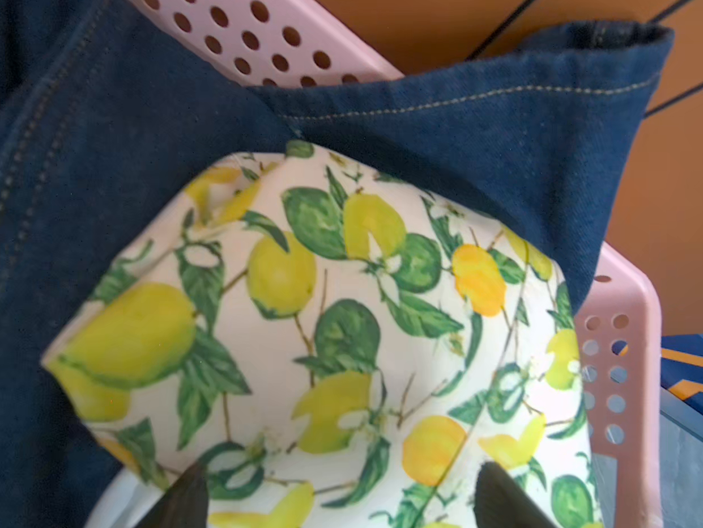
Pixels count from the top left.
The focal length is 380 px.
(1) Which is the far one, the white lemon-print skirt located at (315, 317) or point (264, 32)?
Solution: Point (264, 32)
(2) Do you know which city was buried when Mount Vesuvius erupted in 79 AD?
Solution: Pompeii was buried by the eruption, along with nearby towns such as Herculaneum.
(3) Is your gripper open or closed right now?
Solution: My gripper is open, with its two dark fingertips apart.
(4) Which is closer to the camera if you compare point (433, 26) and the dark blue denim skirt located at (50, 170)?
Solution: The dark blue denim skirt located at (50, 170)
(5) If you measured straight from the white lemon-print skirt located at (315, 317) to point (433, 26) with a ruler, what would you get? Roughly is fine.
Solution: About 13 centimeters
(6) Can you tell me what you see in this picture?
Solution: I see white fabric printed with lemons and green leaves lying with dark blue denim in a pink plastic basket, next to an orange-brown surface.
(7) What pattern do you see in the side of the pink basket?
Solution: Rows of round holes
